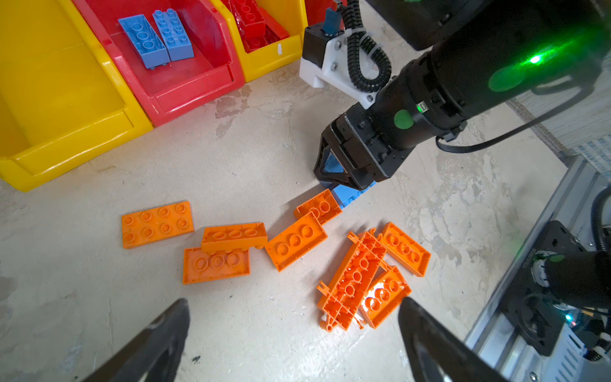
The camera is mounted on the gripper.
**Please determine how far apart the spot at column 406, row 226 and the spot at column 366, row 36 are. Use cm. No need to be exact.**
They're about 23 centimeters apart.

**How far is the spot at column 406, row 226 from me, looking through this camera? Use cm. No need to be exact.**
29 centimeters or so.

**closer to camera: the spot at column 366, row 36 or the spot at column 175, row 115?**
The spot at column 366, row 36 is nearer the lens.

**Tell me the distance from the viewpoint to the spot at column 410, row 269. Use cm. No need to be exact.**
I'd say 26 centimeters.

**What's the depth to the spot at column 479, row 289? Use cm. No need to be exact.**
29 centimeters.

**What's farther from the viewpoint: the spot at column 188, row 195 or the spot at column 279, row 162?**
The spot at column 279, row 162, by depth.

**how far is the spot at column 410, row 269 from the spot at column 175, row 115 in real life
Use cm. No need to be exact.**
~33 centimeters

